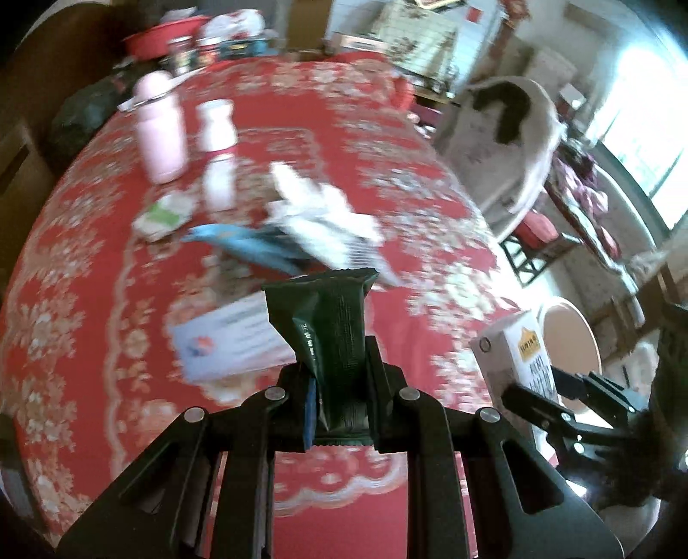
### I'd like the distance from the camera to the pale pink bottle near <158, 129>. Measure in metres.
Roughly 0.238 m.

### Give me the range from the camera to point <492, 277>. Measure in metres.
Roughly 0.334 m.

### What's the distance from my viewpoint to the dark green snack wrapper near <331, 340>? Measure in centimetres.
Roughly 9.5 cm.

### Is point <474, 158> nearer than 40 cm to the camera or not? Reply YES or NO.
NO.

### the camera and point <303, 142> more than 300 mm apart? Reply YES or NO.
YES.

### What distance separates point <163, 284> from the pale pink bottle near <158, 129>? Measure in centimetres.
Roughly 20.3 cm.

